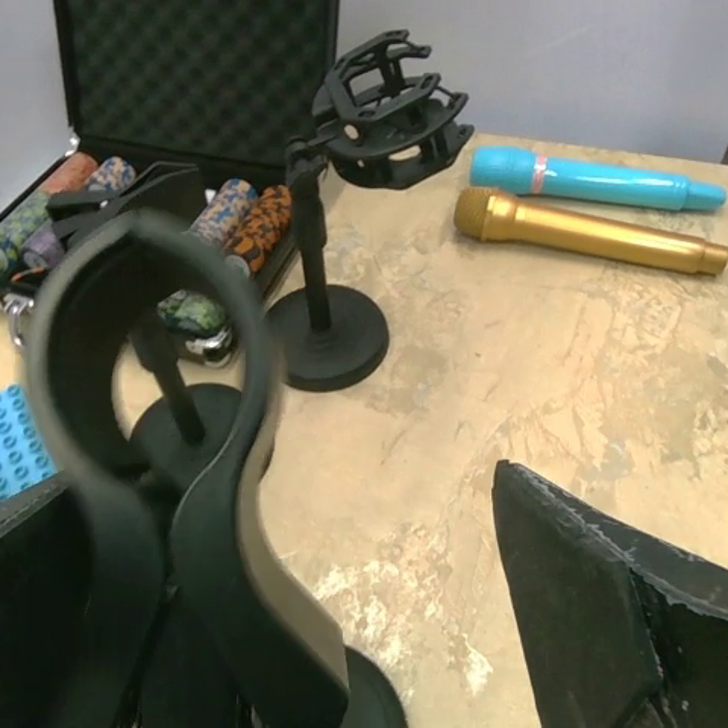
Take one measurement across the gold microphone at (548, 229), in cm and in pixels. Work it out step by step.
Physical span ≈ 23.5 cm
Endpoints: (455, 207), (722, 270)
Apparent span = √((722 - 455)² + (270 - 207)²) = 274 px
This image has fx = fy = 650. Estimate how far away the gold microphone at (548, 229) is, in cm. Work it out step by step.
Depth = focal length × physical span / apparent span = 650 × 23.5 / 274 = 55.7 cm
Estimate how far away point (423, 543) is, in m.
0.436
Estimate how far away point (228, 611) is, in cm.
10.0
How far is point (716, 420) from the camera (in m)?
0.476
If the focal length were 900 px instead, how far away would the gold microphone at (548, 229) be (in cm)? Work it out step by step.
Depth = focal length × physical span / apparent span = 900 × 23.5 / 274 = 77.2 cm
